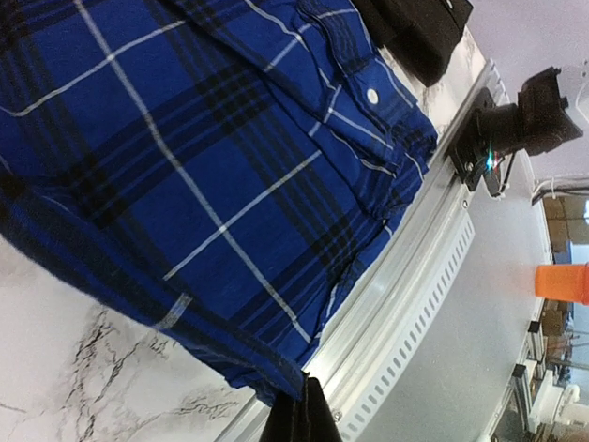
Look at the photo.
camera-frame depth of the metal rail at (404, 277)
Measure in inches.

10.9

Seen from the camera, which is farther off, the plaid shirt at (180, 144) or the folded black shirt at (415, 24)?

folded black shirt

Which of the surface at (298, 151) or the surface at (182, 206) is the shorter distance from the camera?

surface at (182, 206)

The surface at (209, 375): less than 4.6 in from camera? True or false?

False

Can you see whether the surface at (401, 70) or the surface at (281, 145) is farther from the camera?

surface at (401, 70)

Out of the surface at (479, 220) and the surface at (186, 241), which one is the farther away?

surface at (479, 220)

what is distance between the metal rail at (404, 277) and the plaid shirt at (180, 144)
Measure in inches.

8.7

